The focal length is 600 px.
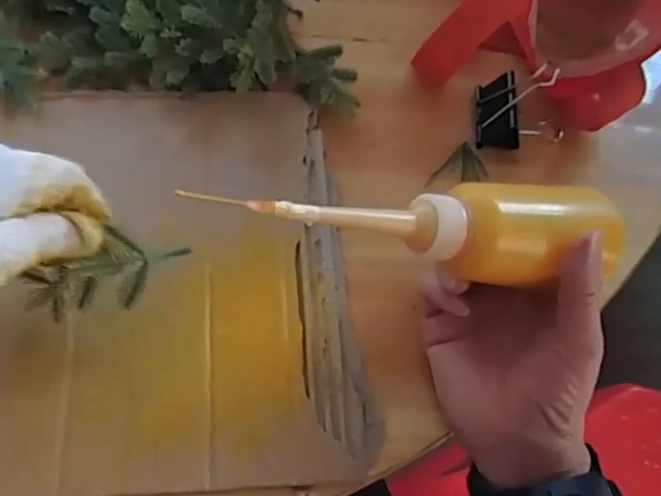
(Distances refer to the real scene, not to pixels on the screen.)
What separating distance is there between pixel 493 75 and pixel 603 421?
0.437 m

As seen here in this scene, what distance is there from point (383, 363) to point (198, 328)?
0.107 meters

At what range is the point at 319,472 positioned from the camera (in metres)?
0.307

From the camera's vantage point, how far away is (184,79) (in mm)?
388

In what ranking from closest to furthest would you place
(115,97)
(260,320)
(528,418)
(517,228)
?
(517,228), (528,418), (260,320), (115,97)

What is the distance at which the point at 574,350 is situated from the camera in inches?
11.07

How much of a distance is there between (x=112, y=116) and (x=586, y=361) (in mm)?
312

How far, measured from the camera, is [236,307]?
0.340 metres

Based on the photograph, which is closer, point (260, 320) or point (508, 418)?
point (508, 418)

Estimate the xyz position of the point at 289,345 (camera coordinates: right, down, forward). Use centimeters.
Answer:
(-2.4, 5.6, 33.3)

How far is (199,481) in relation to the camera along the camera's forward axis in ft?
0.968

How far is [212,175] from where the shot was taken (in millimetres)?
378

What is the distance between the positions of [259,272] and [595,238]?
0.180 meters

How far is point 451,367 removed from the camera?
1.055ft

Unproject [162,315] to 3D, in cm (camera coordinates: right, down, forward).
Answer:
(-9.5, 3.9, 32.7)

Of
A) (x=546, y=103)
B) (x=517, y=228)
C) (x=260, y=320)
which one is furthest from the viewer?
(x=546, y=103)

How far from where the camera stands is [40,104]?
38.3cm

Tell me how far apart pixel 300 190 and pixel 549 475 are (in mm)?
213

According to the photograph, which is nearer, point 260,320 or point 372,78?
point 260,320

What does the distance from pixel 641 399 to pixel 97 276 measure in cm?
59.4

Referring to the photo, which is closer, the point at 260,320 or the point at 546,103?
the point at 260,320

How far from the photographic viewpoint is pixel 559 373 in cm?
28.4

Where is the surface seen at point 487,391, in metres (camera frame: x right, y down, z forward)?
(0.079, 0.074, 0.303)
